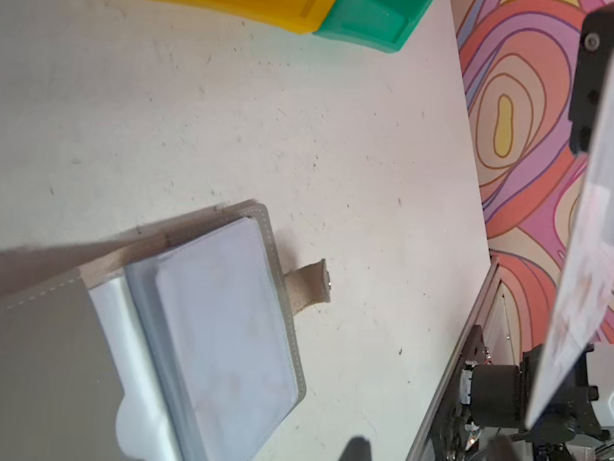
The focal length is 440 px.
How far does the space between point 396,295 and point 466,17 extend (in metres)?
0.491

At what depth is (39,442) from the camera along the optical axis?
148 millimetres

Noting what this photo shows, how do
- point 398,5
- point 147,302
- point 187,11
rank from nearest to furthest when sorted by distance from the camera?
point 147,302, point 187,11, point 398,5

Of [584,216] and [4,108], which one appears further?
[4,108]

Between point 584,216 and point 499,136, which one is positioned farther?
point 499,136

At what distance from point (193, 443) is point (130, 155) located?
0.346 ft

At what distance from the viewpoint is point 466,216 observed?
0.576 m

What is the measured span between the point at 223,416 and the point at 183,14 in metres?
0.164

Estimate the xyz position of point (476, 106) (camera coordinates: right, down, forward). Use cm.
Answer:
(27.8, -19.1, 67.3)

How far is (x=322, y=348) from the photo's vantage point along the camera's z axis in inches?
11.05

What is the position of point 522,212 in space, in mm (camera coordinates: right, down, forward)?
(360, -27, 673)

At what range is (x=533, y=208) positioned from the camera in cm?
66.1

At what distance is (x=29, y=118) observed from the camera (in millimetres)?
165

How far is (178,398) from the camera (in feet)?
0.605

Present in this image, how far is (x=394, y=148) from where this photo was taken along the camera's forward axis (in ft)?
1.287

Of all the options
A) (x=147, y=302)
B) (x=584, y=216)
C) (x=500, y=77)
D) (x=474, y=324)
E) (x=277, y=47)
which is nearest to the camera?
(x=584, y=216)

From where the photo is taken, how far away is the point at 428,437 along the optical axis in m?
0.397

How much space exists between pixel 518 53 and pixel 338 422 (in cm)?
58.3

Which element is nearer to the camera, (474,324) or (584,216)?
(584,216)

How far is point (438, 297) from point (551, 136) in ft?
1.172

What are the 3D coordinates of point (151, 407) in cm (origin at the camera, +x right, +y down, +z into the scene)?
(-5.0, 5.7, 17.5)

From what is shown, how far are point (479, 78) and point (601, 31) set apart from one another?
56.4 cm

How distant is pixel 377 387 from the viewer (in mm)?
332
